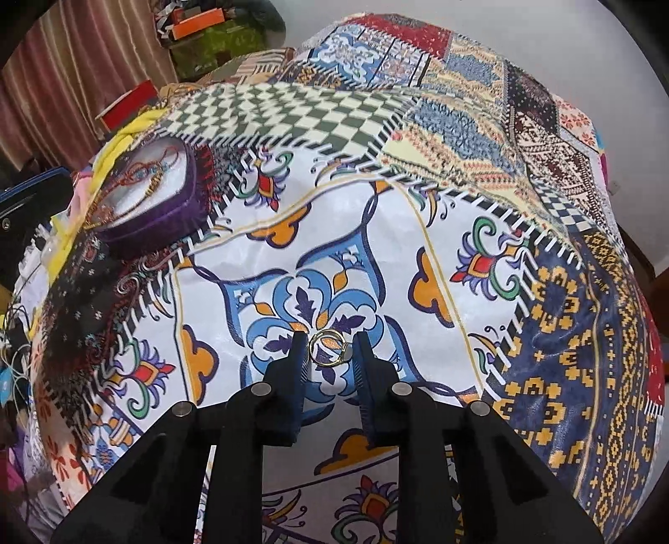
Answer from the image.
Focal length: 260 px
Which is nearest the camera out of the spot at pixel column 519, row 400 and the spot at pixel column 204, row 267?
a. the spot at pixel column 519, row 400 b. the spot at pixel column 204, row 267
a. the spot at pixel column 519, row 400
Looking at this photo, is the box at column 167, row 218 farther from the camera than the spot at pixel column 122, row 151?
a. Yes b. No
b. No
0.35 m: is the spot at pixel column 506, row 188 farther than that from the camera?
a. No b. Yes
a. No
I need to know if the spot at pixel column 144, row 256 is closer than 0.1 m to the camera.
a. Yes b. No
b. No
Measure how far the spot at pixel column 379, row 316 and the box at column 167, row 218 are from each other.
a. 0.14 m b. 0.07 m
a. 0.14 m
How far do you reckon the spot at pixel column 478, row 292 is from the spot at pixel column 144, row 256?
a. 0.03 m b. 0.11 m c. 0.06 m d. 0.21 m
d. 0.21 m
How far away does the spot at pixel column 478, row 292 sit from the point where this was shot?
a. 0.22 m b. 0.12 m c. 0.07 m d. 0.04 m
b. 0.12 m
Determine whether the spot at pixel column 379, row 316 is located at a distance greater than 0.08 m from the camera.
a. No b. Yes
b. Yes
